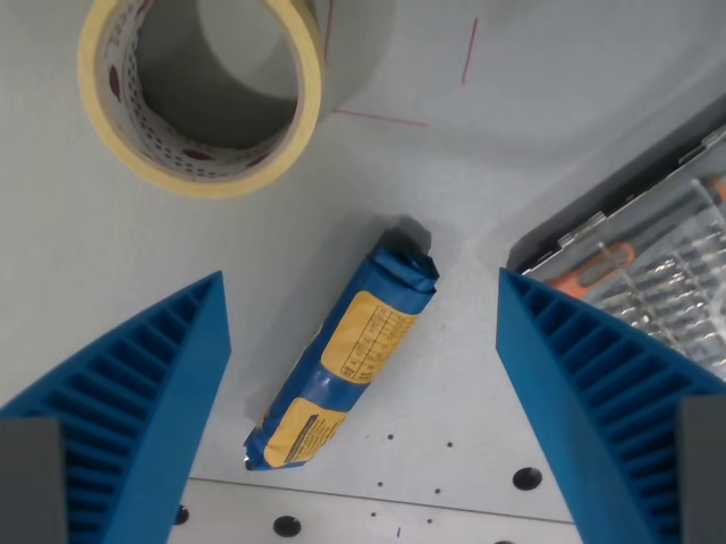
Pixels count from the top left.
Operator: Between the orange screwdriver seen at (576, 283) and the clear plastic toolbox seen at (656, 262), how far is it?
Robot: 3.9 cm
